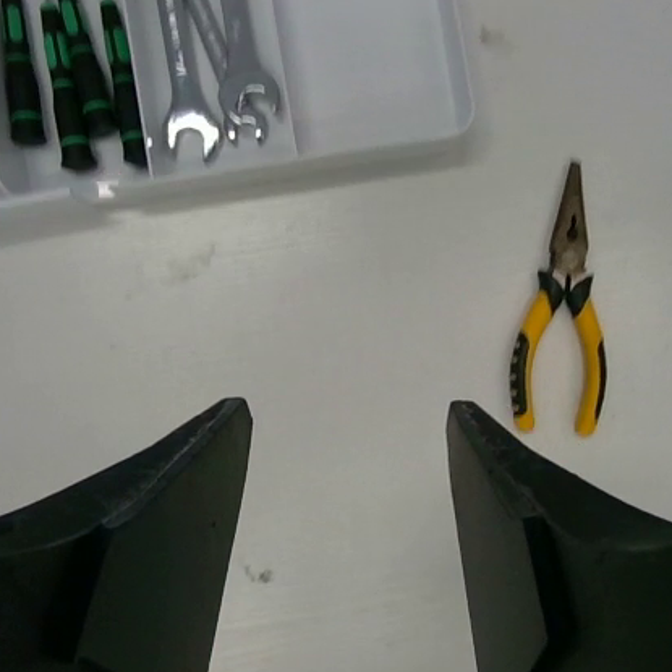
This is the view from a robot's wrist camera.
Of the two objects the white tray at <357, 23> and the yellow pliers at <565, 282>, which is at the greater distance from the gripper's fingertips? white tray
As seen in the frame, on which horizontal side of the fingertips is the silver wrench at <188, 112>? left
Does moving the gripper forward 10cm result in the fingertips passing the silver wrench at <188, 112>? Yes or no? No
